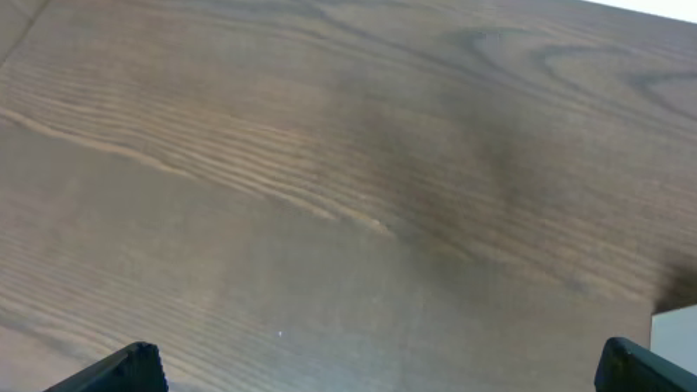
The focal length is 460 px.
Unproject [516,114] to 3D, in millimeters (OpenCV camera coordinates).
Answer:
(181, -88, 483)

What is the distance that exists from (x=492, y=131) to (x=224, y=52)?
1.054 ft

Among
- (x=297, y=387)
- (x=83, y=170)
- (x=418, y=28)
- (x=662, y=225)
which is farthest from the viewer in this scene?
(x=418, y=28)

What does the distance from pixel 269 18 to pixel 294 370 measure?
40.3 centimetres

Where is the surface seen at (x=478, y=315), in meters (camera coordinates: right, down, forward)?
(0.119, 0.109, 0.408)

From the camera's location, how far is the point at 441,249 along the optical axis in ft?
1.42

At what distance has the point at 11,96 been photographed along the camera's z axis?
0.54 metres

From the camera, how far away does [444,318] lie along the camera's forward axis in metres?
0.41

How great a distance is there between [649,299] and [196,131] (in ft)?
1.58

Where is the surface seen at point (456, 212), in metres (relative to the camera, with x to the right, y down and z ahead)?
(0.107, 0.017, 0.447)

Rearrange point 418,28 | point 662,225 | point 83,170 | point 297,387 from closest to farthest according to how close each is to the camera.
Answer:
point 297,387, point 662,225, point 83,170, point 418,28

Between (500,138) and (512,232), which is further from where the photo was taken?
(500,138)

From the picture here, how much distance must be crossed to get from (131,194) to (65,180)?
0.256ft

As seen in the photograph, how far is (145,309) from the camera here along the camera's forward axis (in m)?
0.43

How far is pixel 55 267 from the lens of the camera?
457mm

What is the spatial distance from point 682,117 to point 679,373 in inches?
20.08

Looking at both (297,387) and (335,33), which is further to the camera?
(335,33)

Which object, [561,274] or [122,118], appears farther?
[122,118]

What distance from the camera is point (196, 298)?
43.5 centimetres

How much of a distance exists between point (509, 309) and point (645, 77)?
30.8cm

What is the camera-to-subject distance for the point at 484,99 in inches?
19.46

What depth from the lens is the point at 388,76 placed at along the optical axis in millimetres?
514

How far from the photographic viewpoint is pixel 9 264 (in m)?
0.46
